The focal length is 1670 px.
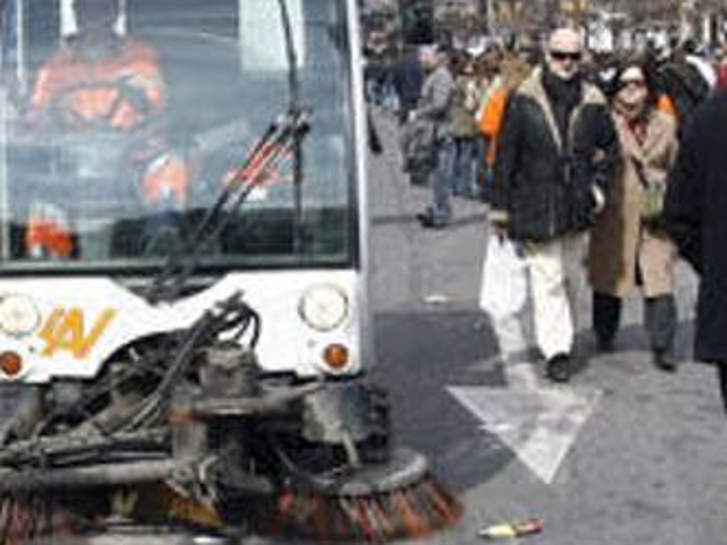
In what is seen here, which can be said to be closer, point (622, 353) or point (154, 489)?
point (154, 489)

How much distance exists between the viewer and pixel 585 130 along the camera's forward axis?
10.3m

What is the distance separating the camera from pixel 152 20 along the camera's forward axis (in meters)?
6.80

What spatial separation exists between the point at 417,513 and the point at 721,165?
6.49 feet

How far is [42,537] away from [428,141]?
13248 millimetres

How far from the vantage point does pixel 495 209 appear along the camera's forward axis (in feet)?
33.4

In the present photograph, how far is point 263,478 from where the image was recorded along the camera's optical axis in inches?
255

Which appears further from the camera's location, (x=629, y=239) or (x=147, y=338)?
(x=629, y=239)

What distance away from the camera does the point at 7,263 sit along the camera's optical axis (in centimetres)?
659

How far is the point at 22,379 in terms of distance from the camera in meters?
6.56

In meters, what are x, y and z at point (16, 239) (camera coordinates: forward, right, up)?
(6.63, -1.39, 0.13)

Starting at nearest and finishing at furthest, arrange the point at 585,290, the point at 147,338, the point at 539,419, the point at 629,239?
1. the point at 147,338
2. the point at 539,419
3. the point at 629,239
4. the point at 585,290

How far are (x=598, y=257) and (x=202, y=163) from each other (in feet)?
15.2

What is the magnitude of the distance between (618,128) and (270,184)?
468cm

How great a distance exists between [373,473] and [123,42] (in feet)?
6.63

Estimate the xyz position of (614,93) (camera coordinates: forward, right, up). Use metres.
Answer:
(11.82, 1.75, 1.25)

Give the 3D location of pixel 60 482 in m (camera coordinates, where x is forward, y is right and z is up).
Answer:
(5.95, -1.10, -0.76)

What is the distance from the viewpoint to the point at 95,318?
6.53 metres

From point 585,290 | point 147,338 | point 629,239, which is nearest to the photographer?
point 147,338

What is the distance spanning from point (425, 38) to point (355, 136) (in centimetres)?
190

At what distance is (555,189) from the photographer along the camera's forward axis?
1001 centimetres

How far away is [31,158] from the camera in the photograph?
671cm
